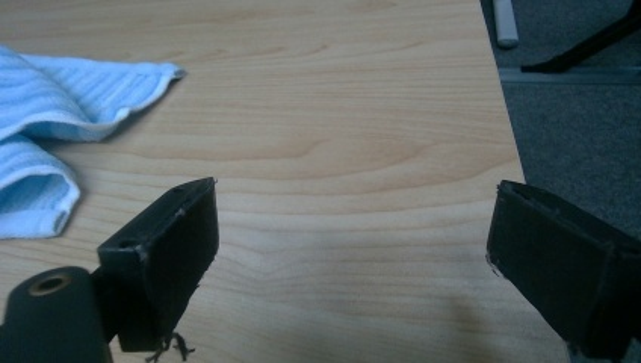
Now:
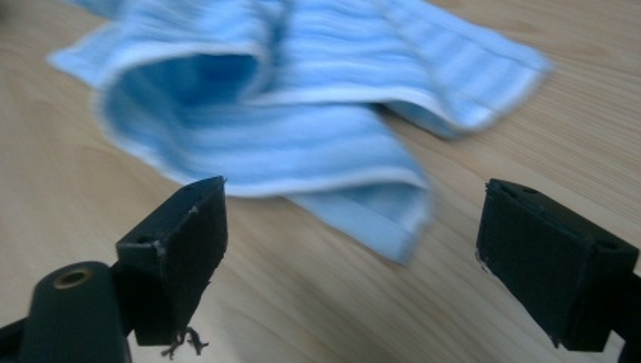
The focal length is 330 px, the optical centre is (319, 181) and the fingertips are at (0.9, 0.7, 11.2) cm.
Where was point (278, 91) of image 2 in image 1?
out of view
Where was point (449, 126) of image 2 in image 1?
[88, 128]
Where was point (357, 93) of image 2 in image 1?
[4, 132]
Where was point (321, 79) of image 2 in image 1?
out of view
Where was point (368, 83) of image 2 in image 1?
[12, 123]
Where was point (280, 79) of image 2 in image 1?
out of view
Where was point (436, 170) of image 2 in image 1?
[101, 164]
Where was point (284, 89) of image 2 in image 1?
out of view
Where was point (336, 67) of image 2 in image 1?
out of view
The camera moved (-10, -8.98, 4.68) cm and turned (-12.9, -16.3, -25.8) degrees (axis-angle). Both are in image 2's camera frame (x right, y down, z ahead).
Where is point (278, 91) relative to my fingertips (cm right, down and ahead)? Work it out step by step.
Match in image 1: out of view, so can't triangulate
Depth ≈ 17.7 cm
Right of the camera = (x - centre x) × depth / focal length = (278 - 319) × 17.7 / 330 = -2.2 cm
Down from the camera = (y - centre y) × depth / focal length = (91 - 181) × 17.7 / 330 = -4.8 cm
Offset = (right, down, depth) - fingertips = (-2.2, -4.8, 17.7) - (0.9, 0.7, 11.2) = (-3.1, -5.5, 6.5) cm
Between the fingers? no
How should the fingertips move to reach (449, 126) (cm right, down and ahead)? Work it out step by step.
Match in image 1: (88, 128)
Lens distortion: small
Without the rotation = (88, 128) rotated by (12.9, 16.3, 25.8) degrees = (249, -12)
Disparity in x = 249 - 449 = -200 px
Pixels from centre = 249 - 319 = -70 px
Depth = (focal length × move right - pixels from centre × move ahead) / disparity = (330 × (-10) - (-70) × 4.68) / (-200) = (-3300 - (-327.6)) / (-200) = -2972.4 / (-200) = 14.9 cm
Right of the camera = (x - centre x) × depth / focal length = (449 - 319) × 14.9 / 330 = 5.9 cm
Down from the camera = (y - centre y) × depth / focal length = (126 - 181) × 14.9 / 330 = -2.5 cm
Offset = (right, down, depth) - fingertips = (5.9, -2.5, 14.9) - (0.9, 0.7, 11.2) = (5.0, -3.2, 3.7) cm
Between the fingers? no
